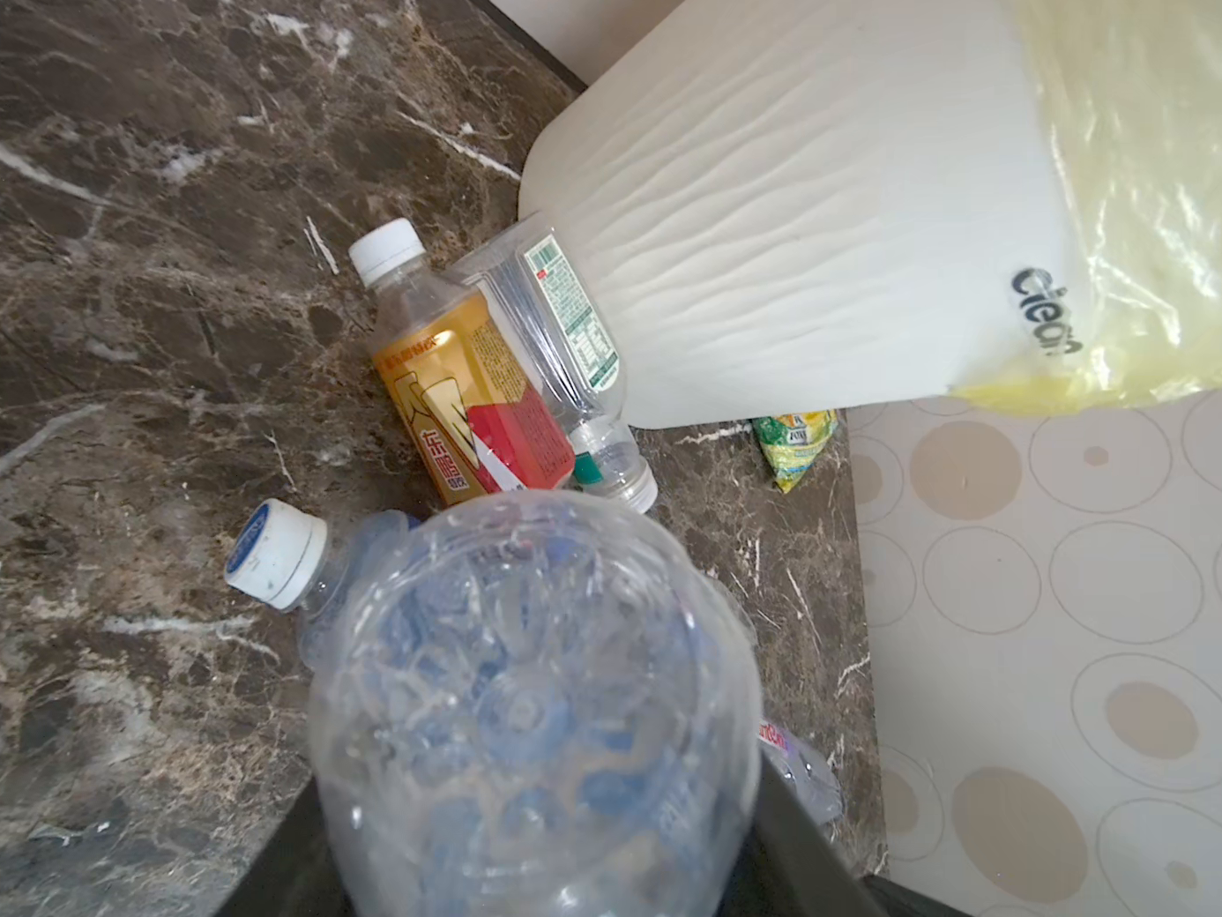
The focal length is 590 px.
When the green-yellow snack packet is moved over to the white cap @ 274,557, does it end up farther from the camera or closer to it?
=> closer
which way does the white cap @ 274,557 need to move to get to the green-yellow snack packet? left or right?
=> right
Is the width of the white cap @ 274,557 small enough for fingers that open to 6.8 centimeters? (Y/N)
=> Y
